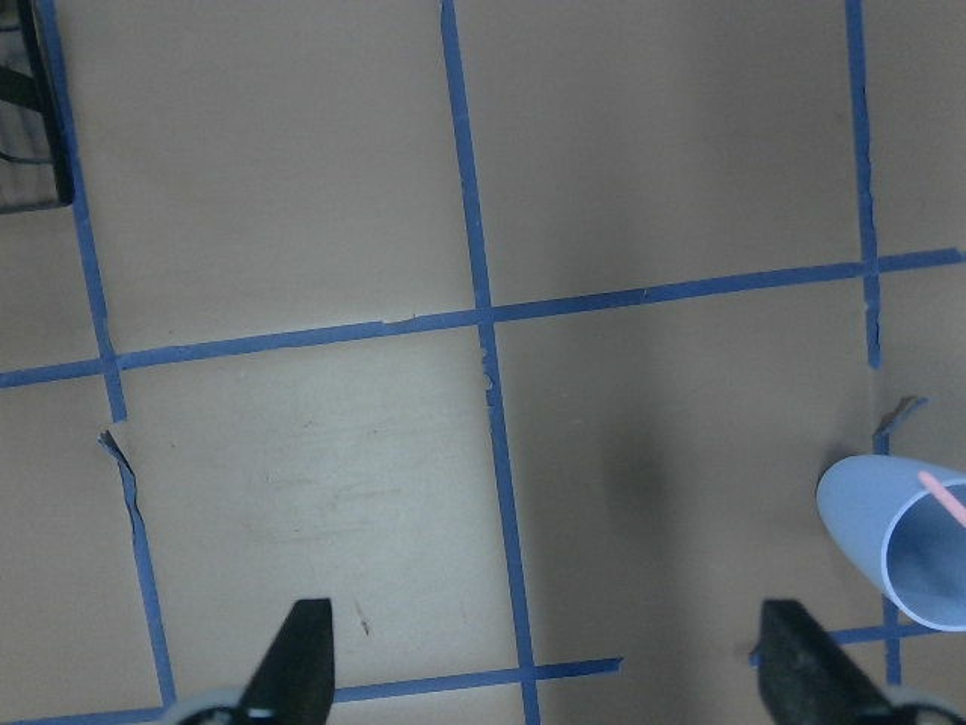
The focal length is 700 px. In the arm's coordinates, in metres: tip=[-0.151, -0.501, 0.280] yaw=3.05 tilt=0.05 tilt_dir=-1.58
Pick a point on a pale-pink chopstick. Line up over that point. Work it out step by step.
Pale-pink chopstick: at (927, 479)
Where the gripper would land: (512, 427)
Offset right in the picture ≈ 0.207 m
Offset up in the picture ≈ -0.017 m
Picture right, in the arm's axes = (cos(yaw), sin(yaw)) = (cos(3.05), sin(3.05)) = (-0.996, 0.091)
Picture up, in the arm's axes = (-sin(yaw), cos(yaw)) = (-0.091, -0.996)
Move = offset right * picture right + offset up * picture up = 0.207 * (-0.996, 0.091) + (-0.017) * (-0.091, -0.996) = (-0.205, 0.036) m
Goal = tip + move = (-0.151, -0.501) + (-0.205, 0.036) = (-0.356, -0.465) m
Length of the move = sqrt((-0.205)^2 + 0.036^2) = 0.208 m
Lined up already (within 0.02 m)? 0.208 >= 0.02, so no
